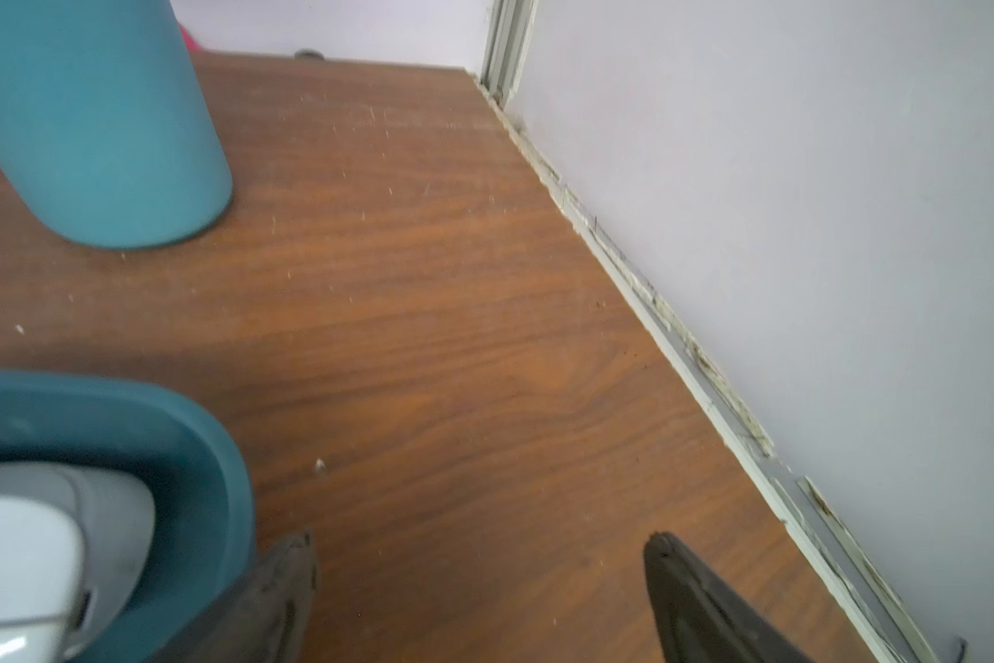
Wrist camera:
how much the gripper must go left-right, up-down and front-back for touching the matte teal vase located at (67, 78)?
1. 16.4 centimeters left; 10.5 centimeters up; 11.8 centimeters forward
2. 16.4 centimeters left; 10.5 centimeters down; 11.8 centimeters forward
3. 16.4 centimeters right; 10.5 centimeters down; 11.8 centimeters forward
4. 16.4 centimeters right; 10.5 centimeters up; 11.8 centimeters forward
1
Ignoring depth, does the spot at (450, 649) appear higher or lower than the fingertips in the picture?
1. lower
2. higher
1
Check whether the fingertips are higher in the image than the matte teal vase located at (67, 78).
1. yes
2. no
2
